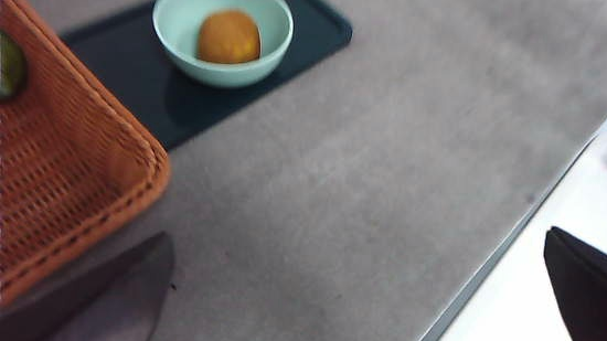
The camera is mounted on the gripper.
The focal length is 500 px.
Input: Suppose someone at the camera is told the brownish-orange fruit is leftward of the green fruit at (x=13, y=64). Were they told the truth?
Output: no
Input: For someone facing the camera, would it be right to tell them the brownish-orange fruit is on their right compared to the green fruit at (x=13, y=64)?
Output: no
